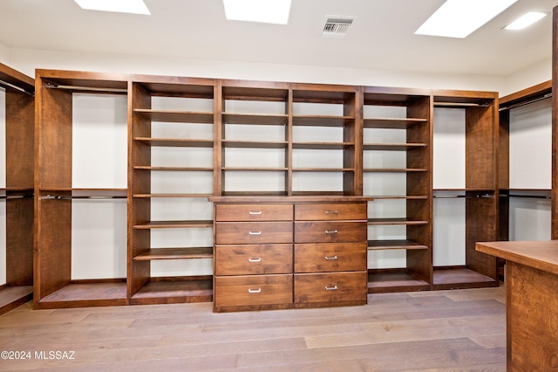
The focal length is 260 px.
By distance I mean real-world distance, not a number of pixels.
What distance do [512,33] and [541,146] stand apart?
137cm

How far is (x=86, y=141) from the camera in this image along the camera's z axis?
2.87 metres

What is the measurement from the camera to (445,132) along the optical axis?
11.0 ft

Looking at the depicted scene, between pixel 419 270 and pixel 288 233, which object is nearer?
pixel 288 233

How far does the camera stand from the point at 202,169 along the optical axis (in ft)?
8.72

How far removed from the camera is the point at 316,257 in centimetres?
246

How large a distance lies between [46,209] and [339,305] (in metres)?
2.91

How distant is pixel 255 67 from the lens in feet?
9.96

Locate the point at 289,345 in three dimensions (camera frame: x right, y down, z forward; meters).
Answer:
(0.07, 1.15, 1.91)

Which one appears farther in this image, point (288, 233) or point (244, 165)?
point (244, 165)

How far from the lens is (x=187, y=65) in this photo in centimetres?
296

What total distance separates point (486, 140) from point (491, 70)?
0.91 metres

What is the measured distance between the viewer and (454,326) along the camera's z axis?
2.15 m

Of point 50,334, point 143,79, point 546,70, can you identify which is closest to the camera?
point 50,334

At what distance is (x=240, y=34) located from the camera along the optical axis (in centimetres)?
245

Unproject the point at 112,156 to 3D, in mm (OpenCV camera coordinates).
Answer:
(-1831, -320, 2906)

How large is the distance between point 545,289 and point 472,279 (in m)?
2.40

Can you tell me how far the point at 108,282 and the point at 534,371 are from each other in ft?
11.3

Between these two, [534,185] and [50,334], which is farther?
[534,185]

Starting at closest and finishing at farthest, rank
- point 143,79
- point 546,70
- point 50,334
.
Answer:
point 50,334, point 143,79, point 546,70

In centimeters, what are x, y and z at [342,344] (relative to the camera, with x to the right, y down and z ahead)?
(46, 114, 191)

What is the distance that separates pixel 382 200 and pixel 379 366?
1922 mm

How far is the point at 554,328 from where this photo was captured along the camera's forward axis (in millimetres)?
1004
